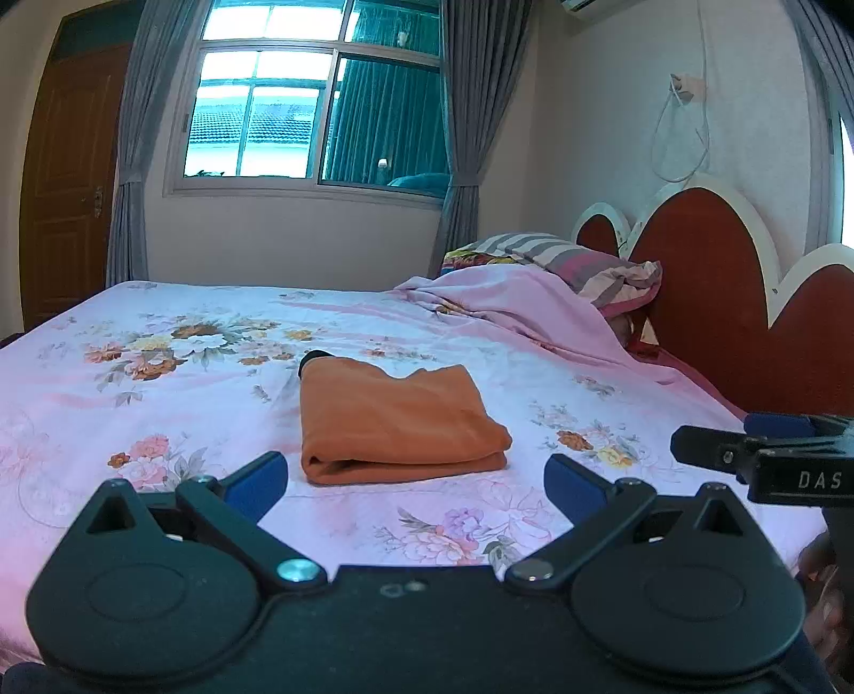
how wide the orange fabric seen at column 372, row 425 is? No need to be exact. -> About 10 inches, judging by the image.
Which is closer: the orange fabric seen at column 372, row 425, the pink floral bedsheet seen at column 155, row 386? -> I'd say the orange fabric.
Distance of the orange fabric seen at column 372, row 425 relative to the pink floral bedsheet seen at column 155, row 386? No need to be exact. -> Estimated: 16 inches.
